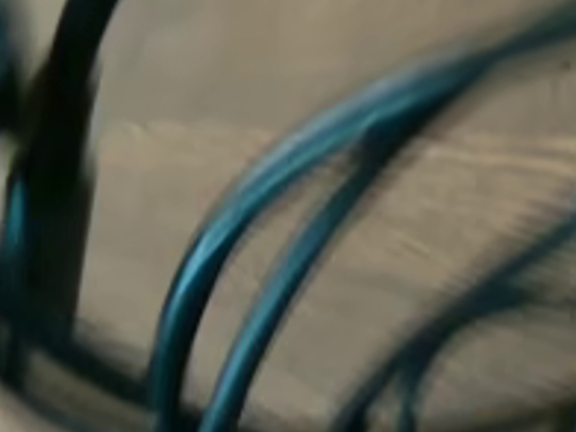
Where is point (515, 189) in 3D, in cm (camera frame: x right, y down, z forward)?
(9.6, -1.1, 39.6)

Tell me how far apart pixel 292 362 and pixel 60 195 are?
39.4 cm

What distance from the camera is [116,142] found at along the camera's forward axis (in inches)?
34.78

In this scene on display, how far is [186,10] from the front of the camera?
862mm

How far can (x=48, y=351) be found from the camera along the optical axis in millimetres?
113

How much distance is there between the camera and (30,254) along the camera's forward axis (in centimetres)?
10.8

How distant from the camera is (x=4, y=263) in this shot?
0.107 metres

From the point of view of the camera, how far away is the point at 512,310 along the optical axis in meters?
0.370

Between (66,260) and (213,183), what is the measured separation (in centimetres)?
55.5

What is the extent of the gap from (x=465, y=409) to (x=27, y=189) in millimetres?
294

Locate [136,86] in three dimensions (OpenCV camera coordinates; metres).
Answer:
(-0.136, -0.117, 0.897)

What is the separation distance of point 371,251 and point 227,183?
0.196 m

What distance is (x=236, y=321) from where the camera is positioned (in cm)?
55.9

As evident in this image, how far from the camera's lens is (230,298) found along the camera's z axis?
1.897 feet

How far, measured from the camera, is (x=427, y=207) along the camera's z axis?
0.444 meters

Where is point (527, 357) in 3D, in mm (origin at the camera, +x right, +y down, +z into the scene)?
(91, 54, 354)
